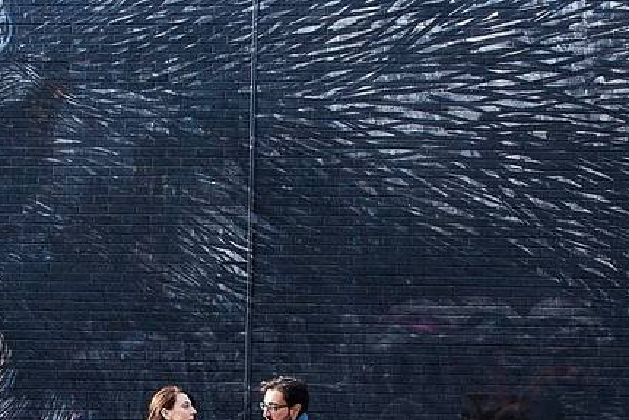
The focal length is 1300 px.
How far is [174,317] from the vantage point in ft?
28.4

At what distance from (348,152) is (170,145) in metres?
1.20

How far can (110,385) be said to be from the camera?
8.61 meters

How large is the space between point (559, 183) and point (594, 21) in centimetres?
114

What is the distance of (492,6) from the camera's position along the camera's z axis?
900cm

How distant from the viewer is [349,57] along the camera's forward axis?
29.3 ft

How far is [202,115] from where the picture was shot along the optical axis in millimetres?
8835

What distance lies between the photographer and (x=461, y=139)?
8.84 meters

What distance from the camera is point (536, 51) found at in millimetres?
8960

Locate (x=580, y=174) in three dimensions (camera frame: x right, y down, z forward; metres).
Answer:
(1.79, -0.24, 8.85)

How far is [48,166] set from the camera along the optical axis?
28.8ft

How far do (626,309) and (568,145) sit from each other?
3.85 feet

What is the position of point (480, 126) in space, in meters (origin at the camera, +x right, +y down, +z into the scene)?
(1.12, -0.56, 8.87)

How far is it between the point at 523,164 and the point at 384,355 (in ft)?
5.23

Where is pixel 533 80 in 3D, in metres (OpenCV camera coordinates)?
(1.48, -0.87, 8.93)

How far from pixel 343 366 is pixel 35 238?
224cm

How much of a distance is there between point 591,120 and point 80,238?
354 centimetres

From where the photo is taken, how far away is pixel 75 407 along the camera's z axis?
858 cm
